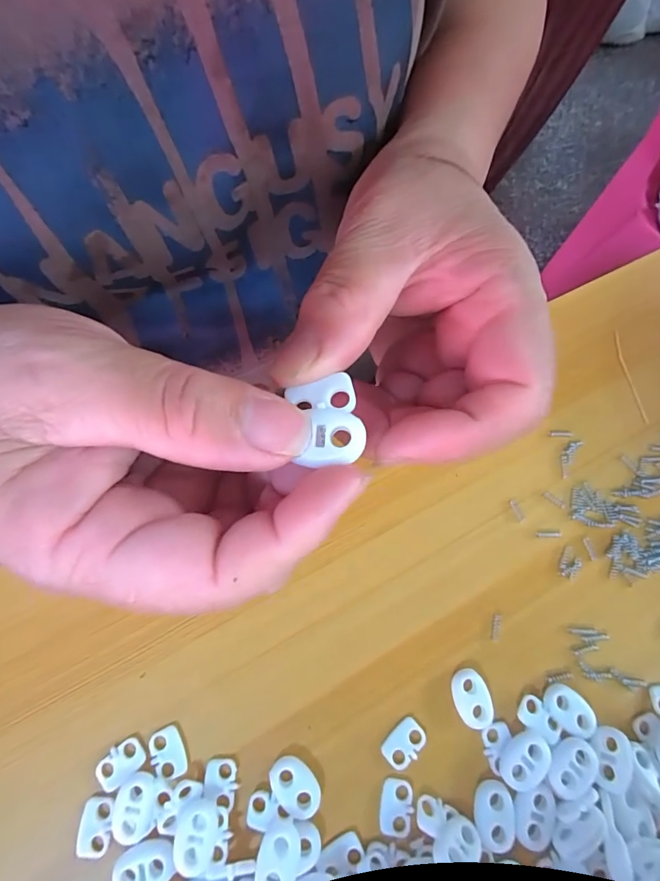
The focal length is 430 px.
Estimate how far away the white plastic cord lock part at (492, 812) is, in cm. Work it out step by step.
Endpoints: (492, 779), (495, 854)
Physical size ≈ 2.9 cm
Apparent size = √((495 - 492)² + (854 - 779)²) = 75 px
Depth = focal length · physical size / apparent size = 430 · 2.9 / 75 = 16.6 cm
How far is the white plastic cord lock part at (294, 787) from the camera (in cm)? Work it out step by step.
Endpoints: (294, 756), (295, 819)
Physical size ≈ 2.5 cm
Apparent size = √((295 - 294)² + (819 - 756)²) = 63 px
Depth = focal length · physical size / apparent size = 430 · 2.5 / 63 = 17.1 cm
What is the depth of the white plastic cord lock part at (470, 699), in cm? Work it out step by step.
Endpoints: (462, 669), (482, 731)
Physical size ≈ 2.8 cm
Apparent size = √((482 - 462)² + (731 - 669)²) = 65 px
Depth = focal length · physical size / apparent size = 430 · 2.8 / 65 = 18.5 cm
